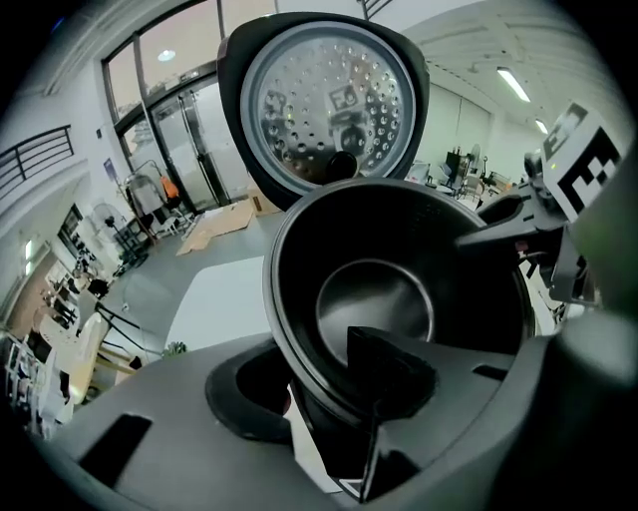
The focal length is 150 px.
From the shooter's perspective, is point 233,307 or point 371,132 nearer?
point 371,132

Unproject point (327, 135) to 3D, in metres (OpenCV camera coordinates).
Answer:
(0.010, -0.150, 0.159)

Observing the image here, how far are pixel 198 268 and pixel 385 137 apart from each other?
2198 millimetres

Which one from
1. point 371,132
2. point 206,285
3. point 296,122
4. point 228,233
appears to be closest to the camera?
point 296,122

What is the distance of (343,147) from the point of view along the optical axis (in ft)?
0.577

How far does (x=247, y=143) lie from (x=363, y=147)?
0.151 metres

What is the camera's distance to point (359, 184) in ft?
0.449

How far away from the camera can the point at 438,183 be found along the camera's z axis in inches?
97.74

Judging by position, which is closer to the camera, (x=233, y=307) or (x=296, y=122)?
(x=296, y=122)

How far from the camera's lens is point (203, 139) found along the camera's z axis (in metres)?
1.860

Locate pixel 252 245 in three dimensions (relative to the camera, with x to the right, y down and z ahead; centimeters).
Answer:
(-85.3, -12.8, 182.1)

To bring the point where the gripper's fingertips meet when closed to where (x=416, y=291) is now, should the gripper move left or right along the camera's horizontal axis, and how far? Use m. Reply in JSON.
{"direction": "right", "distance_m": 0.109}

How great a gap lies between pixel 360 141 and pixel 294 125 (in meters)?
0.091

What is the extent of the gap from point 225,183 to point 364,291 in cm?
334.9

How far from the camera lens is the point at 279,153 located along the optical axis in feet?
0.523

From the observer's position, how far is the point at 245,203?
2.714 meters

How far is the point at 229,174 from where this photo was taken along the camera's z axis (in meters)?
2.428

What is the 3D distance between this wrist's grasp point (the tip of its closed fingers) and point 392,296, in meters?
0.092

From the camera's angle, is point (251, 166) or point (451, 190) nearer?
point (251, 166)

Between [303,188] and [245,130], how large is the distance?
0.333 ft

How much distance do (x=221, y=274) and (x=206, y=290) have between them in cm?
7.0

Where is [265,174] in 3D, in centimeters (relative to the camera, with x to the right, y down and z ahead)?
(-6.5, -9.7, 16.2)

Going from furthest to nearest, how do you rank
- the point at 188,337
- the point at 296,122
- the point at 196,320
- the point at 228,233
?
the point at 228,233 > the point at 196,320 > the point at 188,337 > the point at 296,122

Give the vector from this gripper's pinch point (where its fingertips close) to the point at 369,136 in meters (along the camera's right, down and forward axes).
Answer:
(0.061, -0.218, 0.061)

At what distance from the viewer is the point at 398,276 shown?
0.561 feet

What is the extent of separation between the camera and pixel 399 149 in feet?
0.618

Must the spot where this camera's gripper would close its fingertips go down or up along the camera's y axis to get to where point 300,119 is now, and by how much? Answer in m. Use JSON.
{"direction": "up", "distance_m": 0.209}
